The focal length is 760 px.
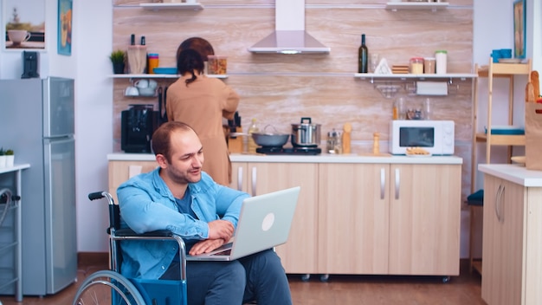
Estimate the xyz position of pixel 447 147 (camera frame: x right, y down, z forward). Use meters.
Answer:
(1.21, -0.03, 5.23)

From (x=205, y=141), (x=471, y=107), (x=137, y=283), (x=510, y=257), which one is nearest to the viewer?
(x=137, y=283)

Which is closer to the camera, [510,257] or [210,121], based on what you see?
[510,257]

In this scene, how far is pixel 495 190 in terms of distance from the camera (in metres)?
3.97

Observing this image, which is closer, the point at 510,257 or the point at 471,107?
the point at 510,257

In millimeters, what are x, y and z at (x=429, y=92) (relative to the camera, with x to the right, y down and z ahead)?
(1122, -425, 5383)

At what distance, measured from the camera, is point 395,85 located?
5.49 meters

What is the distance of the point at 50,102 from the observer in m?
4.58

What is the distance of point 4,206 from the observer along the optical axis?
443 cm

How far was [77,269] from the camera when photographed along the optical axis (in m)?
5.43

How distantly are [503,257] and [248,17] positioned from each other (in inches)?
102

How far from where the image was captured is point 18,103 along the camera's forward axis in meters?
4.57

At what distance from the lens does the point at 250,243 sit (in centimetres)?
265

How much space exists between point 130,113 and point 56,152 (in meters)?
0.69

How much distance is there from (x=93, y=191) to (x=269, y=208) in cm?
329

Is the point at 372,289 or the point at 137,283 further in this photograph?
the point at 372,289

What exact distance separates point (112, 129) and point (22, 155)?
1074 mm

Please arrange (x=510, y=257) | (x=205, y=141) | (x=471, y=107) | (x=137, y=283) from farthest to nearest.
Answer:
(x=471, y=107) → (x=205, y=141) → (x=510, y=257) → (x=137, y=283)

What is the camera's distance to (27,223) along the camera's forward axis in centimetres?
463

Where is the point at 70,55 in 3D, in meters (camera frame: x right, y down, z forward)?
(-1.42, -0.68, 5.39)

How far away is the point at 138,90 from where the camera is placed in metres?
5.49

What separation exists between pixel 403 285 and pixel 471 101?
1420mm

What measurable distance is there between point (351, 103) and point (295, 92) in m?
0.41
